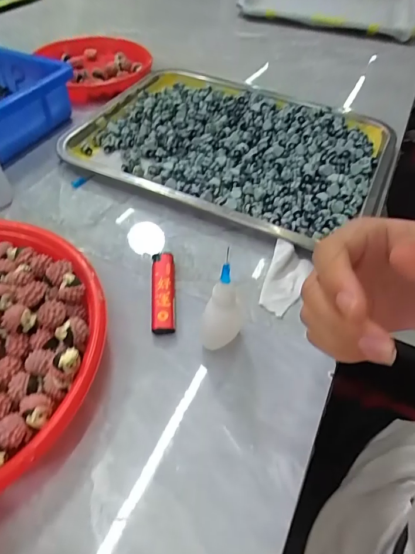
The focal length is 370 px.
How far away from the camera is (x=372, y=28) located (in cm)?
75.5

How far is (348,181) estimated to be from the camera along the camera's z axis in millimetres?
391

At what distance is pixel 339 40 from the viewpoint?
0.696 m

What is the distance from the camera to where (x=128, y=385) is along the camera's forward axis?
0.269 metres

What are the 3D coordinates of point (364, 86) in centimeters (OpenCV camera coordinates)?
(29.3, -35.4, 69.5)

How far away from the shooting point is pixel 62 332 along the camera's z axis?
9.97 inches

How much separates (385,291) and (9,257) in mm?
293

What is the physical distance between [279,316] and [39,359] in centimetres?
18.3

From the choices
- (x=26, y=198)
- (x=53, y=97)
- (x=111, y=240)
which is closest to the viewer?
(x=111, y=240)

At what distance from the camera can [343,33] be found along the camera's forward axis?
728 mm

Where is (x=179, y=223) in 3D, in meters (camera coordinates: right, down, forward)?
(-0.029, -0.053, 0.375)

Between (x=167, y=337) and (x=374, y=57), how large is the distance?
670mm

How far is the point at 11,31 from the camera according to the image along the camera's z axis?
73.0 cm

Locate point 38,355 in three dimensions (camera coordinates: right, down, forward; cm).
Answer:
(-11.7, 5.4, 25.9)

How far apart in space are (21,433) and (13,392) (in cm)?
2.8

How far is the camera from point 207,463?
23.6 cm

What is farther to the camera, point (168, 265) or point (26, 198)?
point (26, 198)

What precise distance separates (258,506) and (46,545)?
12.3 centimetres

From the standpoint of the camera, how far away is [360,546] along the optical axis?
297mm

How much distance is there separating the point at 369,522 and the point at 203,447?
0.178 m

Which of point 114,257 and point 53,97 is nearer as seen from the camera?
point 114,257

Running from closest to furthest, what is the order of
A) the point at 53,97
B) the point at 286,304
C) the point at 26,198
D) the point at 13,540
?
the point at 13,540
the point at 286,304
the point at 26,198
the point at 53,97

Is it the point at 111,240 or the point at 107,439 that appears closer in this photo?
the point at 107,439
